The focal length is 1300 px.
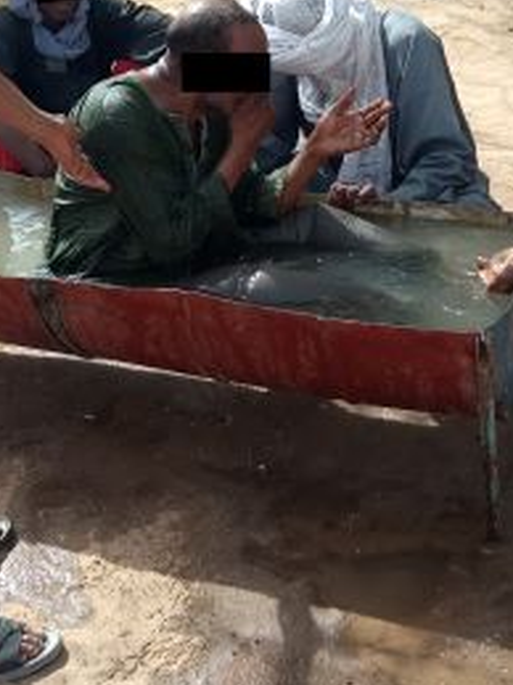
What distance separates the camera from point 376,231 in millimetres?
3515

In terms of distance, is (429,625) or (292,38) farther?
(292,38)

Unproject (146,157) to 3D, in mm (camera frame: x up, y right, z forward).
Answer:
(425, -252, 2969)

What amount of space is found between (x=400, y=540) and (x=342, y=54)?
1.38 metres

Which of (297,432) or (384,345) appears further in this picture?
(297,432)

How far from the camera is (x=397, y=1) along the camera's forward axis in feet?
23.4

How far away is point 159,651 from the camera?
8.82 feet

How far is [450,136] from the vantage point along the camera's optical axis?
3742 mm

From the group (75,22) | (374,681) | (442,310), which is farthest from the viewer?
(75,22)

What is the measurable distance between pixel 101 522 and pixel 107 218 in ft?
2.42

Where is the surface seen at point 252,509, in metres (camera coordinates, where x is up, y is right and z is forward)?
(-0.40, -0.01, 3.13)

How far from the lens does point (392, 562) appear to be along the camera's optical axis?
115 inches

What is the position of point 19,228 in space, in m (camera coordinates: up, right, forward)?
(0.34, -0.71, 3.86)

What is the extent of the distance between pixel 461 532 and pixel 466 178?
1178 mm

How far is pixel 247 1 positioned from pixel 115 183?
3.16 feet

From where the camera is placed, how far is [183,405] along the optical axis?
11.7ft

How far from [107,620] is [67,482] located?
56 centimetres

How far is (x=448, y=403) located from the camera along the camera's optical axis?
9.08 ft

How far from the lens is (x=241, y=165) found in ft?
10.4

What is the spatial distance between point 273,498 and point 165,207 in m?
0.75

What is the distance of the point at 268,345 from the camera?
2.86 metres

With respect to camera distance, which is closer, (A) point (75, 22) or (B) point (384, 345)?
(B) point (384, 345)

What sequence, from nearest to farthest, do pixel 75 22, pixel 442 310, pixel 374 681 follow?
pixel 374 681 < pixel 442 310 < pixel 75 22
